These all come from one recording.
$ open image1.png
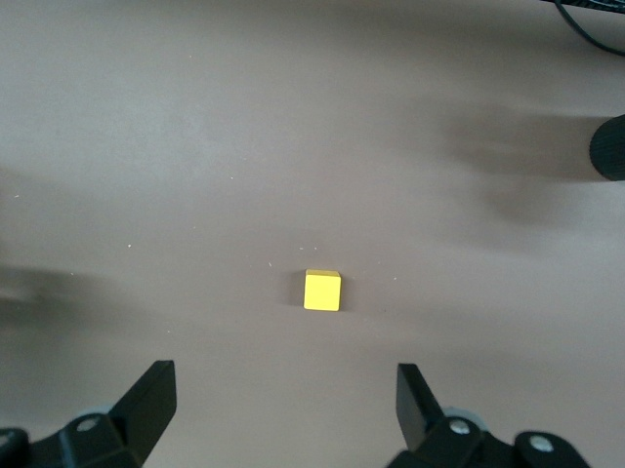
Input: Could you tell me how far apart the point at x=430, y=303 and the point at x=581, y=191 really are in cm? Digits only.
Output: 28.7
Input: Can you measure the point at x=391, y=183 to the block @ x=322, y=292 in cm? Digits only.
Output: 19.4
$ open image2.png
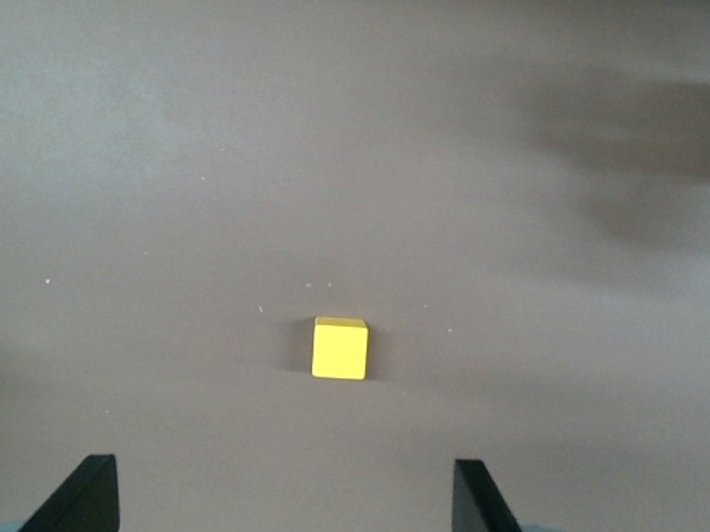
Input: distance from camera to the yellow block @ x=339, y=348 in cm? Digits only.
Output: 53.5
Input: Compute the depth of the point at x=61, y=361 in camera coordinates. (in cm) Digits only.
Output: 57.9
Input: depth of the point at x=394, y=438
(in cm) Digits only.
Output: 59.7
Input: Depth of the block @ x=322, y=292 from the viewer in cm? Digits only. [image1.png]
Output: 53.5
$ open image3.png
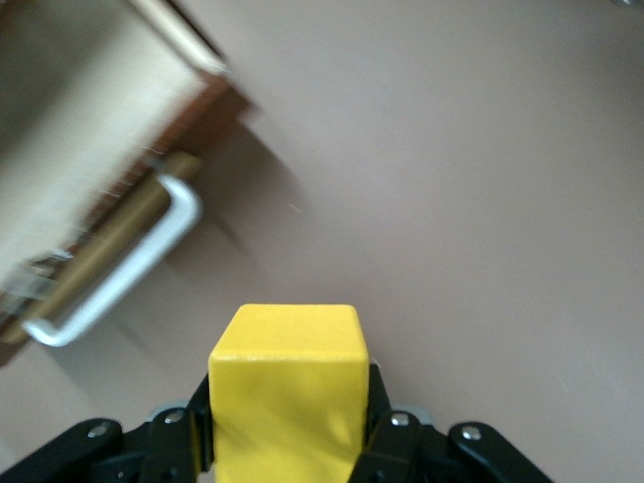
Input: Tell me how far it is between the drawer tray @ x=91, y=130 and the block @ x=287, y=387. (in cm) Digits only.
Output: 29.6
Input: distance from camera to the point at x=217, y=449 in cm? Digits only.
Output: 12.8
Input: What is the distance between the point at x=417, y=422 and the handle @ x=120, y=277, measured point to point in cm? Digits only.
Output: 24.5
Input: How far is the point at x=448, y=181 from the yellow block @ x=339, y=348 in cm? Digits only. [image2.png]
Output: 20.0
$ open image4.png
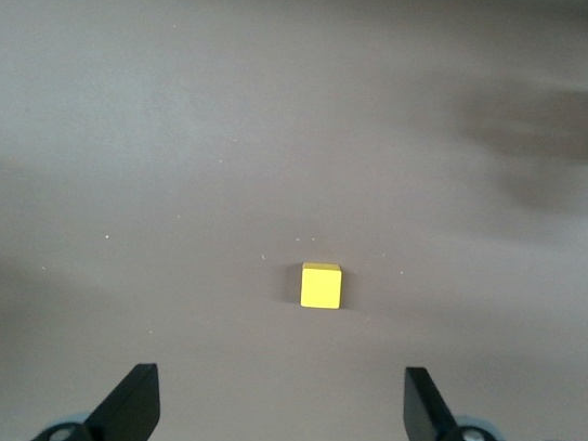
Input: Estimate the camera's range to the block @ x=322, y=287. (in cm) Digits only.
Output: 53.2
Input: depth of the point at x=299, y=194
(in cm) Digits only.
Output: 57.9
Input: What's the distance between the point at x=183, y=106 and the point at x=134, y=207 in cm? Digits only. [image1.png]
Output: 17.2
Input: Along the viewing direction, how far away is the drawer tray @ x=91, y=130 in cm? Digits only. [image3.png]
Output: 31.5
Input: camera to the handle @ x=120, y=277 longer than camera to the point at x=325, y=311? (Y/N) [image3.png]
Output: Y
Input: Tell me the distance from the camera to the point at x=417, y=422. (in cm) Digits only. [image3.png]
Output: 11.4
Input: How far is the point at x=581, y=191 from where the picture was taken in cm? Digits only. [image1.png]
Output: 57.2
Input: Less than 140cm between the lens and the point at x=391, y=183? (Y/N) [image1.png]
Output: Y
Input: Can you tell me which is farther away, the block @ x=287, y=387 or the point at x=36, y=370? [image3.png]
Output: point at x=36, y=370
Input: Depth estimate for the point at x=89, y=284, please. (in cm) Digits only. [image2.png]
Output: 57.4
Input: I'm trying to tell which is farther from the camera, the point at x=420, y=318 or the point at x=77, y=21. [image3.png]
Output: point at x=420, y=318
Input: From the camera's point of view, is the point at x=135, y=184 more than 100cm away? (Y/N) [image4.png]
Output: N
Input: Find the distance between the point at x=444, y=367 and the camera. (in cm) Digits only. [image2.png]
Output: 59.3
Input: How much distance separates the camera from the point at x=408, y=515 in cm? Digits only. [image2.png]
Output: 60.4
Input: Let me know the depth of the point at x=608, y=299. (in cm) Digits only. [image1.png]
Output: 58.4
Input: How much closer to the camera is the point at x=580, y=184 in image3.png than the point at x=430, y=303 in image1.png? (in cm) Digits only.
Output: 19.3
